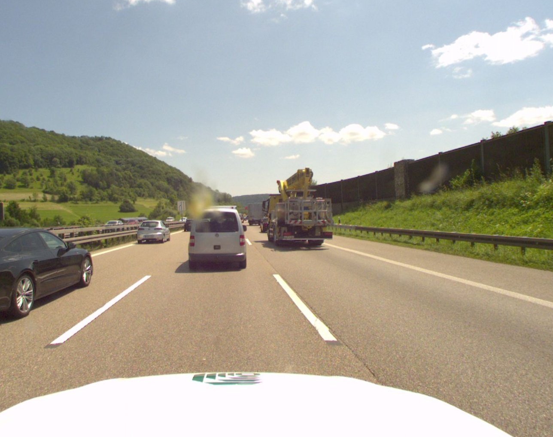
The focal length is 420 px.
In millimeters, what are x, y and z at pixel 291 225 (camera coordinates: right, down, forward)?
(566, 327, 20671)

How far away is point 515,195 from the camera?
21.3 m

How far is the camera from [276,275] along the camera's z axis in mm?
11090

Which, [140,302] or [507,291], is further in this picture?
[507,291]

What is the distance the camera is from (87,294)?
8.02 metres

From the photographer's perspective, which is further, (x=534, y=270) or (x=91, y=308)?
(x=534, y=270)

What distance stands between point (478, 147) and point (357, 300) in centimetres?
2362

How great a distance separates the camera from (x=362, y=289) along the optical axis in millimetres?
8743

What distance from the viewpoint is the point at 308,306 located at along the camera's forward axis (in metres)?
7.11

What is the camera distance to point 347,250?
18266mm

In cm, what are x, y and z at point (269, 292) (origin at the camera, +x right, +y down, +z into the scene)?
(-19, 145, 838)

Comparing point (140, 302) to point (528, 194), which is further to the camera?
point (528, 194)

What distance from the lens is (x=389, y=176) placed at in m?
41.4

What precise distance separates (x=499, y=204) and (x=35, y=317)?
72.1 ft

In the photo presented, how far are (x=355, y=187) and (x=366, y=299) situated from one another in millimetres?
43521

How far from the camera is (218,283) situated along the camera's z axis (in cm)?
938

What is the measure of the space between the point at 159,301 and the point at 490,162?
81.0ft

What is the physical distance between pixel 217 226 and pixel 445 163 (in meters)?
24.3

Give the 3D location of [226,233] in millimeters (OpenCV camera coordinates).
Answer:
(-1486, 410, 11656)

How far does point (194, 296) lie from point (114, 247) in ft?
51.4

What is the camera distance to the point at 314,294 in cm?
818

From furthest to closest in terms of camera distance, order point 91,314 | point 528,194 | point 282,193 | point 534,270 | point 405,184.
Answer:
point 405,184
point 282,193
point 528,194
point 534,270
point 91,314

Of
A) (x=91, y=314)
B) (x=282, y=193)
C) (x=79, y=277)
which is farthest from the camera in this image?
(x=282, y=193)
